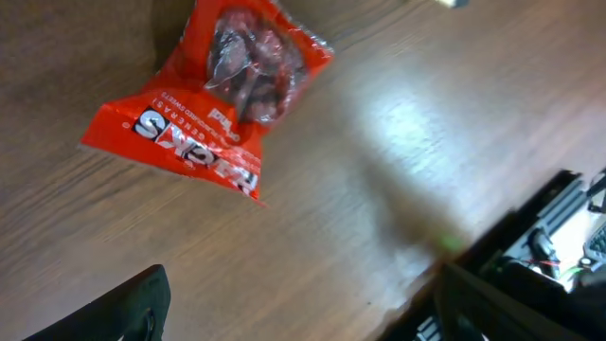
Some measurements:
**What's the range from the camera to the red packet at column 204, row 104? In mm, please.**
196 mm

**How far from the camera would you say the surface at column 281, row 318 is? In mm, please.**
309 mm

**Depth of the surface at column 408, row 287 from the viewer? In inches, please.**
15 in

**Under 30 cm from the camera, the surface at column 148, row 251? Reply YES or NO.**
YES

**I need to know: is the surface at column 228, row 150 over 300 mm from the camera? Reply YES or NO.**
NO

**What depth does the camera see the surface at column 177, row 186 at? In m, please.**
0.24 m

